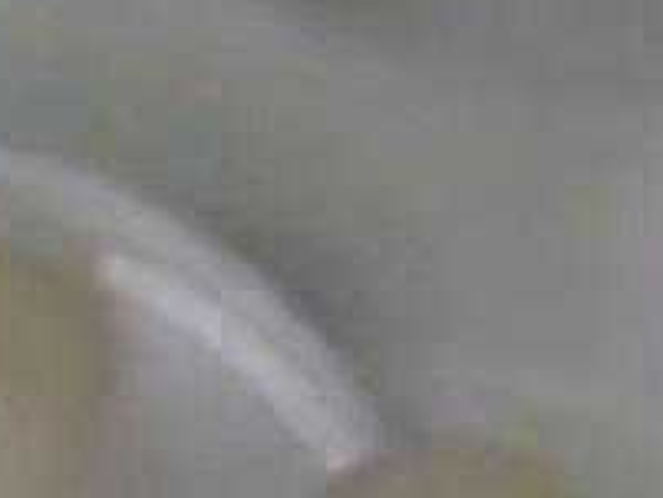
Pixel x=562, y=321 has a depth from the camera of 403 mm.
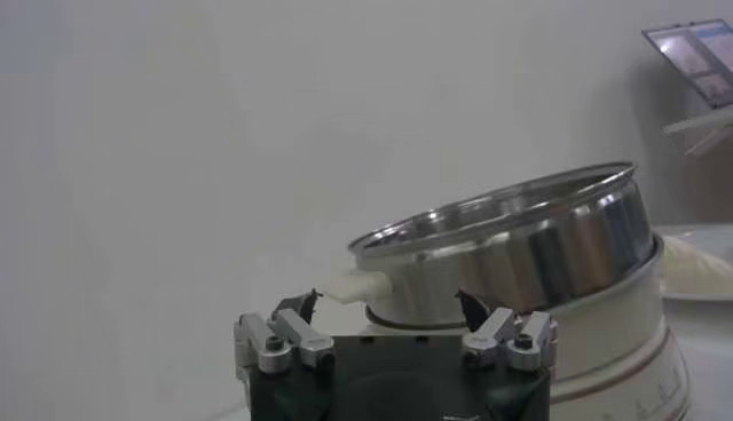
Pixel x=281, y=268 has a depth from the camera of 662 mm.
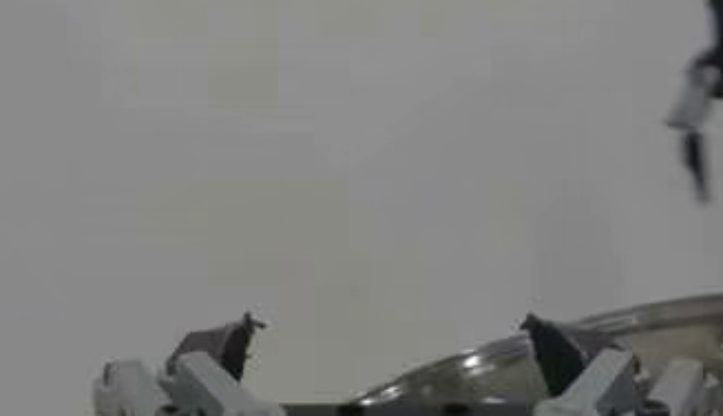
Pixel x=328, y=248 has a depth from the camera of 726 mm.
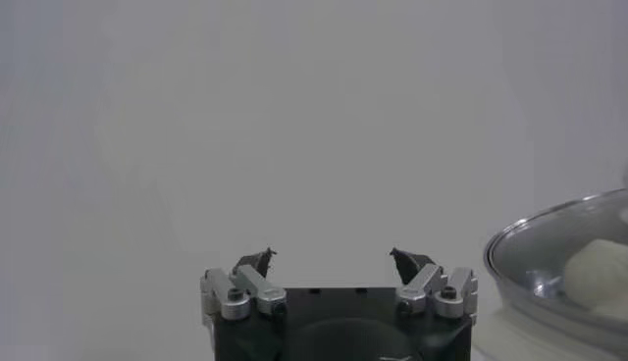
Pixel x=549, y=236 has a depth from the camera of 339 mm.
